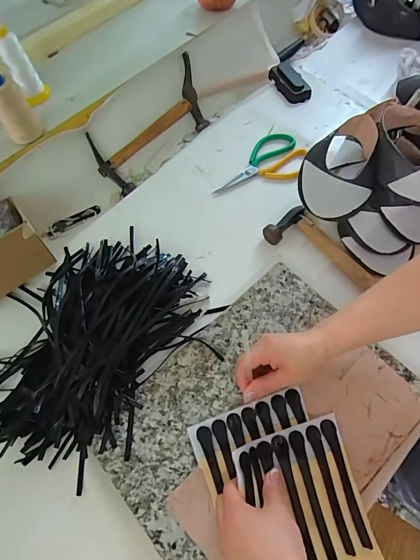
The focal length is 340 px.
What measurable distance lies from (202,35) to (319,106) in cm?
28.3

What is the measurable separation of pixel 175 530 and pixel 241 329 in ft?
0.847

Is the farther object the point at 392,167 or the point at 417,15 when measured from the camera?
the point at 417,15

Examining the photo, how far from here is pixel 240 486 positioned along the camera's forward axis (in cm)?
38.0

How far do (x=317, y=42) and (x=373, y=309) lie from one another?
783mm

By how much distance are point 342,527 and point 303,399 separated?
141 millimetres

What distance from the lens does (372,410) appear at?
0.445 m

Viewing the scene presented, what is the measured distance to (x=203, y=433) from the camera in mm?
444

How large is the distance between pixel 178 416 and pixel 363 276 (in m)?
0.341

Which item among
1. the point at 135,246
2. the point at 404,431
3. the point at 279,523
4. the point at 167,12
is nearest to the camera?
the point at 279,523

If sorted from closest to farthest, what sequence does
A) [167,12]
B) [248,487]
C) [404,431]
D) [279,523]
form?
[279,523], [248,487], [404,431], [167,12]

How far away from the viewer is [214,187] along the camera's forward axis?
645mm

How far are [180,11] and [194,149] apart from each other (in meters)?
0.325

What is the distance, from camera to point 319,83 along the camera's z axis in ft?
2.440

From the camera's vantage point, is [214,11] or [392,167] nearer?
[392,167]

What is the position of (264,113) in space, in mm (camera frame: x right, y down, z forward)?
(113, -342, 710)

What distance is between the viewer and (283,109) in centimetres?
71.8

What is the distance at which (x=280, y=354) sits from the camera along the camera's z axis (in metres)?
0.416

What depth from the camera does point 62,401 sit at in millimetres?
450

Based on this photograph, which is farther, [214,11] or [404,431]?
[214,11]

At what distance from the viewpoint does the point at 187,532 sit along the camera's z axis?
0.402 meters

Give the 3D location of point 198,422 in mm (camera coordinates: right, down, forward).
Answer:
(-15, 187, 452)

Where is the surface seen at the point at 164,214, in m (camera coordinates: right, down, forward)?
(-0.081, -0.118, 0.614)
